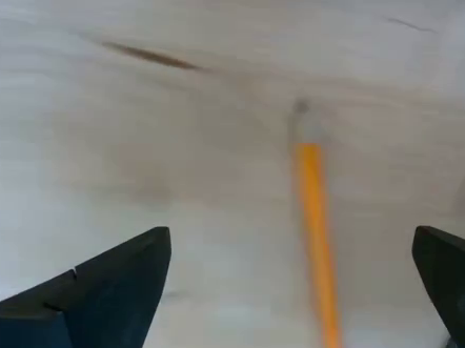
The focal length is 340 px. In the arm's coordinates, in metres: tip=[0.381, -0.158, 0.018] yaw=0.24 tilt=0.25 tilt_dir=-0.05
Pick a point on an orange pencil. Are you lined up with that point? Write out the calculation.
Orange pencil: at (308, 148)
Going straight down, the gripper lands at: (271, 215)
Error right in the image ≈ 0.012 m
Error up in the image ≈ 0.025 m
Image right, in the arm's axes = (cos(yaw), sin(yaw)) = (cos(0.24), sin(0.24)) = (0.971, 0.238)
Image up, in the arm's axes = (-sin(yaw), cos(yaw)) = (-0.238, 0.971)
Move = error right × image right + error up × image up = 0.012 × (0.971, 0.238) + 0.025 × (-0.238, 0.971) = (0.006, 0.027) m
Goal = tip + move = (0.381, -0.158) + (0.006, 0.027) = (0.387, -0.131) m
Distance to move = √(0.006² + 0.027²) = 0.028 m
Lined up (within 0.02 m)? 0.028 ≥ 0.02, so no
